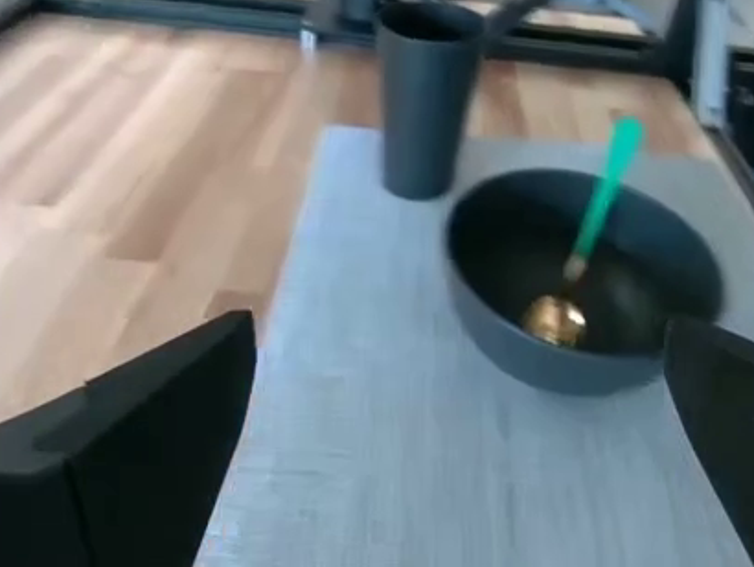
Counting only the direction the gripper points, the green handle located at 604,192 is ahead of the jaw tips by 25.1 cm.
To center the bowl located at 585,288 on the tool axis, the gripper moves 9.4 cm right and 9.9 cm down.
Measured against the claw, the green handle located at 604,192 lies right.
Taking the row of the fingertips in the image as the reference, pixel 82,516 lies below it.
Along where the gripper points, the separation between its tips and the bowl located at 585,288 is 24.7 cm.
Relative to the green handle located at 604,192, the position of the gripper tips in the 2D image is lower.
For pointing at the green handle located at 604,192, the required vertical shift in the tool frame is down.
